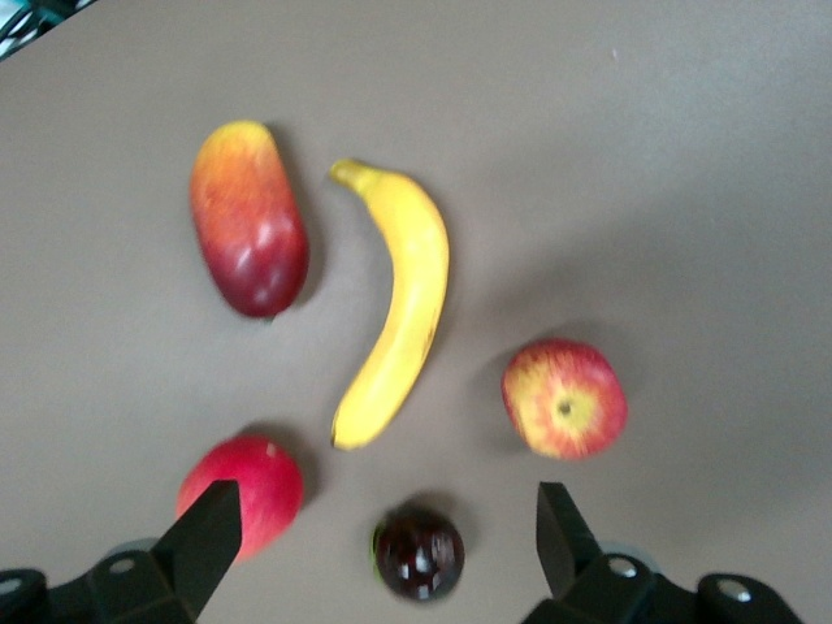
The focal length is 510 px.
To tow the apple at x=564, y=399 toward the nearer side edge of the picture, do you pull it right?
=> Yes.
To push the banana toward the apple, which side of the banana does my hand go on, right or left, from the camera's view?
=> Left.
